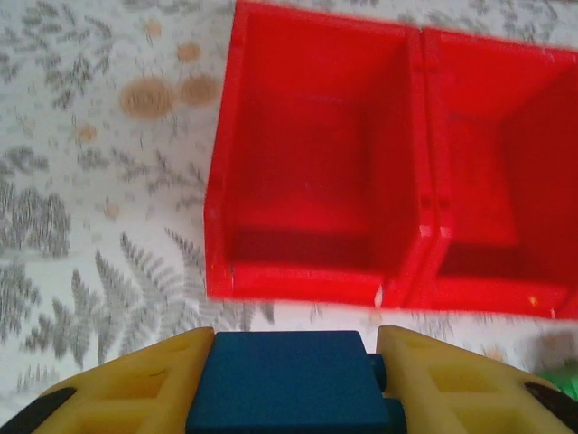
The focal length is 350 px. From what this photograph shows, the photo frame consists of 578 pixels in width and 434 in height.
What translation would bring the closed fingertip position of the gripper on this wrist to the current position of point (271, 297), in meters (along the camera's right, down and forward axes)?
(-0.014, 0.014, 0.119)

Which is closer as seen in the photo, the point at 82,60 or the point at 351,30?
the point at 351,30

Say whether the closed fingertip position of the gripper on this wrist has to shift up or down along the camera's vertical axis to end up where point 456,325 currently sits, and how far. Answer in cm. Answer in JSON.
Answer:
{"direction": "down", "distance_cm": 4.4}

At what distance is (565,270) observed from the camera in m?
0.23

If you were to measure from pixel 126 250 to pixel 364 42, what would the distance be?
0.21 meters

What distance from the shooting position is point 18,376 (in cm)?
21.1

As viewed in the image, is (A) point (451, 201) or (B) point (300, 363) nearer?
(B) point (300, 363)

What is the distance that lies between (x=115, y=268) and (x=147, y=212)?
0.142ft

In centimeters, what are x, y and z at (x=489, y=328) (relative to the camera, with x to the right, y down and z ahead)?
(14.4, 8.1, 25.5)

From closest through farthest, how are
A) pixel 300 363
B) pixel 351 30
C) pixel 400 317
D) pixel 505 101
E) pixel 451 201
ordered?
pixel 300 363 → pixel 451 201 → pixel 351 30 → pixel 400 317 → pixel 505 101

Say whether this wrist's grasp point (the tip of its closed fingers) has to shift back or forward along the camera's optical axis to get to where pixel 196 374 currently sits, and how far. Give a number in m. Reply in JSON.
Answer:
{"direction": "back", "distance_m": 0.020}

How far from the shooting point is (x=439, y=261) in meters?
0.20

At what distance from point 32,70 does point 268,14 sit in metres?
0.20

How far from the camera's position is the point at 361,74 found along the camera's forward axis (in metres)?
0.26

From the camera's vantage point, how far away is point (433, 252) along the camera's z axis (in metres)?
0.19

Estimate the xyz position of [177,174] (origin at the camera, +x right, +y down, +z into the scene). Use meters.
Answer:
(-0.085, -0.032, 0.261)

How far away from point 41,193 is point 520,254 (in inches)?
14.01

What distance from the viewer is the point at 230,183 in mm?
193

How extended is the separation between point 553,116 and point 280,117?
20.1cm

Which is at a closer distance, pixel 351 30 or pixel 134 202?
pixel 351 30

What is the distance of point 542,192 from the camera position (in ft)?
0.84

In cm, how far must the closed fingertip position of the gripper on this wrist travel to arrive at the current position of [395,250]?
13.6

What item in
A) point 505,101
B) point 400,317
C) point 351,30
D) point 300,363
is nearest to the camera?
point 300,363

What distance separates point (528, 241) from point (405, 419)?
0.822ft

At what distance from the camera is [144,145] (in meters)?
0.27

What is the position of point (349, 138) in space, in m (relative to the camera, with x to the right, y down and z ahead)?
(0.047, -0.063, 0.284)

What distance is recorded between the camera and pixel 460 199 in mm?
279
